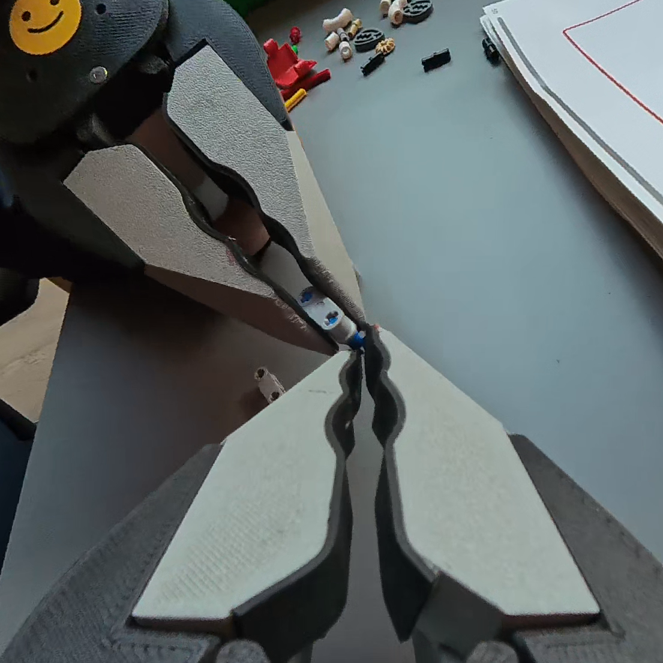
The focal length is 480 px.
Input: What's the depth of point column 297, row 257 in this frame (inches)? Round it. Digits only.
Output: 6
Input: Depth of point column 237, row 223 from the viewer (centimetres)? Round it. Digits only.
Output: 23
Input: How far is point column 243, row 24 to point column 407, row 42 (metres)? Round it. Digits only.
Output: 0.19
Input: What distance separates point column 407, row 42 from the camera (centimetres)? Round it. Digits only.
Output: 33
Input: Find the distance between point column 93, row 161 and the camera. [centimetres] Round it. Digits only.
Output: 17
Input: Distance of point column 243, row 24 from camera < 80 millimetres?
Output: no
